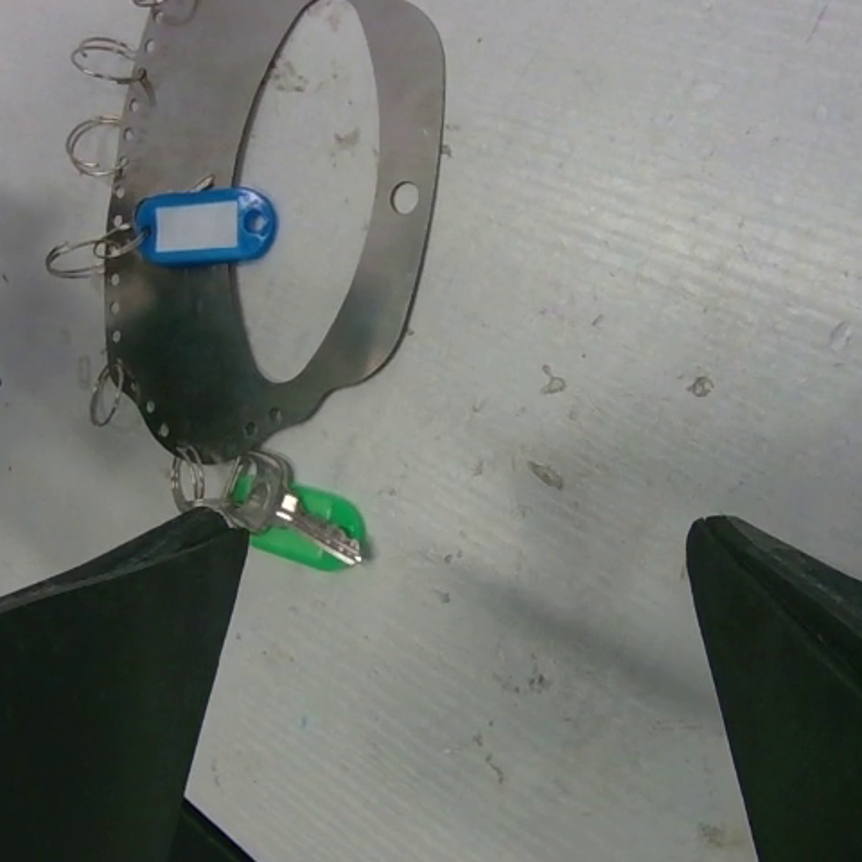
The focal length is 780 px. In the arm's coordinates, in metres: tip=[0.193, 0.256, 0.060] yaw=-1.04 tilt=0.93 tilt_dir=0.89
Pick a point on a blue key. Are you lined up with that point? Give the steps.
Blue key: at (211, 225)
Going straight down, the gripper lands at: (559, 496)
Offset right in the picture ≈ -0.115 m
Offset up in the picture ≈ 0.081 m
Picture right, in the arm's axes = (cos(yaw), sin(yaw)) = (cos(-1.04), sin(-1.04)) = (0.506, -0.862)
Picture up, in the arm's axes = (-sin(yaw), cos(yaw)) = (0.862, 0.506)
Move = offset right × picture right + offset up × picture up = -0.115 × (0.506, -0.862) + 0.081 × (0.862, 0.506) = (0.012, 0.140) m
Target = tip + move = (0.193, 0.256) + (0.012, 0.140) = (0.205, 0.396) m
Distance to move = √(0.012² + 0.140²) = 0.141 m
Lined up (within 0.02 m)? 0.141 ≥ 0.02, so no
